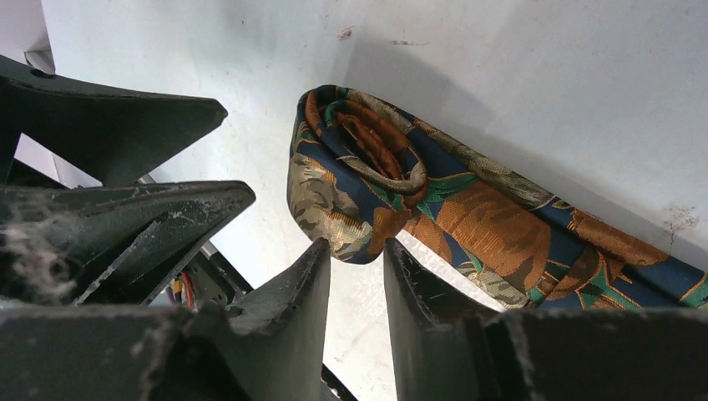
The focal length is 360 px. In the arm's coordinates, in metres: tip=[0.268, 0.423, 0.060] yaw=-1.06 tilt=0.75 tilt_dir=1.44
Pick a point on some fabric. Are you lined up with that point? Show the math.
Fabric: at (384, 177)
Going straight down, the gripper lands at: (361, 239)
Error right in the picture ≈ 0.004 m
Error up in the picture ≈ 0.025 m
Picture right, in the arm's axes = (cos(yaw), sin(yaw)) = (cos(-1.06), sin(-1.06)) = (0.489, -0.872)
Picture up, in the arm's axes = (-sin(yaw), cos(yaw)) = (0.872, 0.489)
Move = error right * picture right + error up * picture up = 0.004 * (0.489, -0.872) + 0.025 * (0.872, 0.489) = (0.024, 0.009) m
New position = tip + move = (0.268, 0.423) + (0.024, 0.009) = (0.292, 0.432) m
Distance to move = sqrt(0.024^2 + 0.009^2) = 0.026 m
Lined up (within 0.02 m)? 0.026 >= 0.02, so no
